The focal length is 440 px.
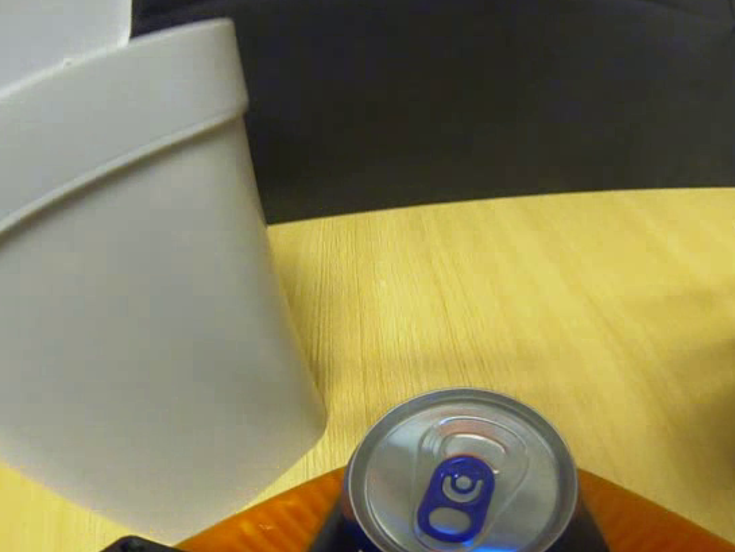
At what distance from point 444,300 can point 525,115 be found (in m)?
0.242

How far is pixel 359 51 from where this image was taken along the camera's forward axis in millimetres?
345

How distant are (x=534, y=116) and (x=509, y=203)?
0.134m

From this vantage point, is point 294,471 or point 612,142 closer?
point 294,471

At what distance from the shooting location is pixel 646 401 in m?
0.261

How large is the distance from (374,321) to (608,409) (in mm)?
211

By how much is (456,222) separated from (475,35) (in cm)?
23.8

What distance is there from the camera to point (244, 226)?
0.615ft

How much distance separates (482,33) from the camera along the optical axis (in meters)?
0.332

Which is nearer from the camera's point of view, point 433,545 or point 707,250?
point 433,545

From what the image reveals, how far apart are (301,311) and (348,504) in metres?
0.301

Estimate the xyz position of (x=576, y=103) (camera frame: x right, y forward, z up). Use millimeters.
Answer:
(215, 394, 218)

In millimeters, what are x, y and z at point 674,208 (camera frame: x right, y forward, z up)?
(402, 463, 110)

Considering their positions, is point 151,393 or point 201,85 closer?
point 201,85

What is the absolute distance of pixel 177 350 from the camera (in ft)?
0.590

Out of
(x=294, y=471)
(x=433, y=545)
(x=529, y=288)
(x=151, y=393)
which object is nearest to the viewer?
(x=433, y=545)

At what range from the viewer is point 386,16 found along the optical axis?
31.7 cm

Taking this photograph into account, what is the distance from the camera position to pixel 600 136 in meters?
0.430

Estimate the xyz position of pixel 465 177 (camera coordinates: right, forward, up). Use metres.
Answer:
(0.110, 0.479, 0.131)

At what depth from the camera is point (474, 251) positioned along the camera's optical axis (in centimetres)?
44.0

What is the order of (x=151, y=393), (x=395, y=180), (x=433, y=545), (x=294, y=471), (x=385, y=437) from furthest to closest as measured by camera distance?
(x=395, y=180), (x=294, y=471), (x=151, y=393), (x=385, y=437), (x=433, y=545)

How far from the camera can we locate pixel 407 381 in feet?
1.043

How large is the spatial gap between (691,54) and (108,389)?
59.6 centimetres
